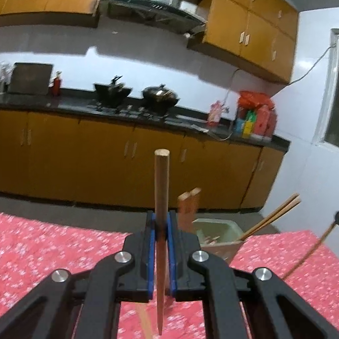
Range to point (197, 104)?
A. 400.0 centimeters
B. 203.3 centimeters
B.
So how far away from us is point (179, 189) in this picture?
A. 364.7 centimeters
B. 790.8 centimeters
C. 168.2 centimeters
C.
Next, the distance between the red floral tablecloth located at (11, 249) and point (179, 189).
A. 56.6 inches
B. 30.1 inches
A.
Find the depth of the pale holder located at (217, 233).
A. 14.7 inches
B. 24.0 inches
A.
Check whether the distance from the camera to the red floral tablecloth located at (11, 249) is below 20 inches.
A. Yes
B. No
A.
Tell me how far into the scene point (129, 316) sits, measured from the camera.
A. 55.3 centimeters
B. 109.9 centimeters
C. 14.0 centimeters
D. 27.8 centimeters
D.
